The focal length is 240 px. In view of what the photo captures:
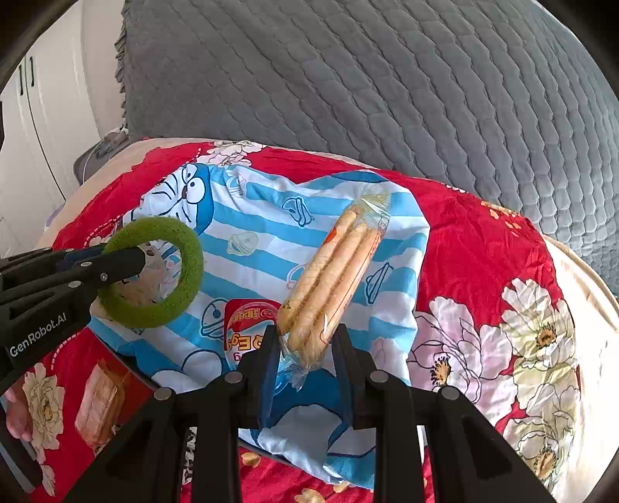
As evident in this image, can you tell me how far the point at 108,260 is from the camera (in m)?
0.101

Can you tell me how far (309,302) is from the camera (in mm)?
96

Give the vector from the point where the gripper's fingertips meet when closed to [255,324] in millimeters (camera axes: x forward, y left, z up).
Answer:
(14, 33, 3)

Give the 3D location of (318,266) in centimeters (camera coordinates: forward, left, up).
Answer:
(10.3, -0.5, 0.2)

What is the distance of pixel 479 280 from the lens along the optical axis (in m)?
0.205

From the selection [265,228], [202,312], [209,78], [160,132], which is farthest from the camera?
[160,132]

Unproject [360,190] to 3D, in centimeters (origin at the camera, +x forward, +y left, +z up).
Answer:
(21.3, -5.0, 7.5)

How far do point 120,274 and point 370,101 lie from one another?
1.414 feet

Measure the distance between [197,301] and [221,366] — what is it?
0.219 ft

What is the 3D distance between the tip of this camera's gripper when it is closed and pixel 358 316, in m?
0.073

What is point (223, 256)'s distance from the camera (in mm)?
231

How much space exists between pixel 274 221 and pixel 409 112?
31.4 centimetres

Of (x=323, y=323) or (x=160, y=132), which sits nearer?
(x=323, y=323)

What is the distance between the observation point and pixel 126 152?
444 mm

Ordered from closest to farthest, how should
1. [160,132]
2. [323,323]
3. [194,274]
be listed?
[323,323]
[194,274]
[160,132]

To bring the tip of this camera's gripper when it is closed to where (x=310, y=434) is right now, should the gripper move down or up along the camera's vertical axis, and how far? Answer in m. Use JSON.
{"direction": "down", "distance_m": 0.062}

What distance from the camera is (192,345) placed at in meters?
0.177

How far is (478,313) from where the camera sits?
185 millimetres

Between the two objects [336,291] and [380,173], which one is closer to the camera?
[336,291]

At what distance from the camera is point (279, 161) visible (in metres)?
0.350

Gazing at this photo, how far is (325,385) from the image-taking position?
15.2 centimetres

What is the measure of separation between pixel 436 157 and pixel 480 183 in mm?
105

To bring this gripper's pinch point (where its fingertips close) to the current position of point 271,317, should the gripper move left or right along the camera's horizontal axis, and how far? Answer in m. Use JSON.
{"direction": "left", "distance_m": 0.024}

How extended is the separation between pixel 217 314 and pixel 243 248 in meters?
0.075

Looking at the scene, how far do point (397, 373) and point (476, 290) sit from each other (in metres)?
0.160

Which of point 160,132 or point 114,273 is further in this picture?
point 160,132

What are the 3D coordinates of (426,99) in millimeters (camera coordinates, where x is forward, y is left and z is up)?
(291, -204, 293)
